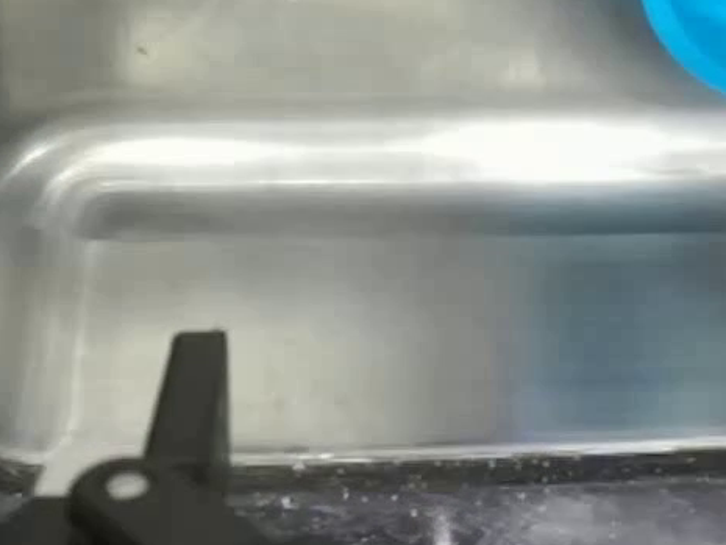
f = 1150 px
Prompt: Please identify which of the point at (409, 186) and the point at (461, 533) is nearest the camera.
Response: The point at (461, 533).

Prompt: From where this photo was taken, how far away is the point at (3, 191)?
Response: 0.347 meters.

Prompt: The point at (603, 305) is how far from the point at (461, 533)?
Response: 0.091 meters.

